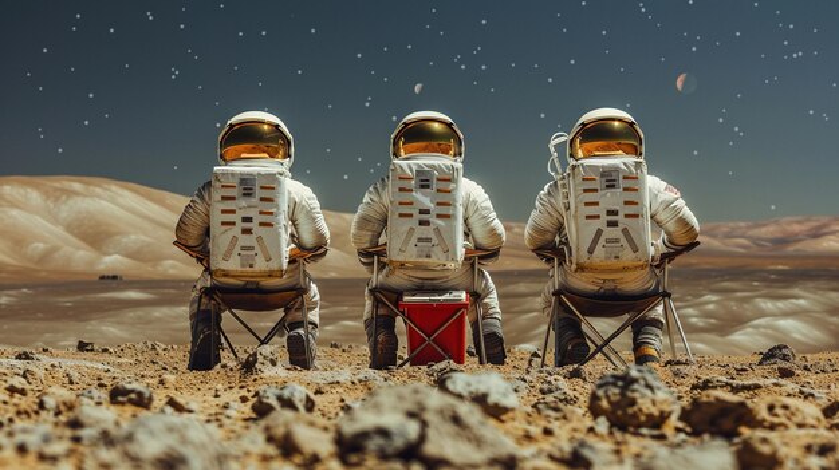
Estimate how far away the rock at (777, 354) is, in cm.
566.4
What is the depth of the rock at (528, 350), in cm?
741.0
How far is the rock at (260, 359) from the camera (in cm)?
447.7
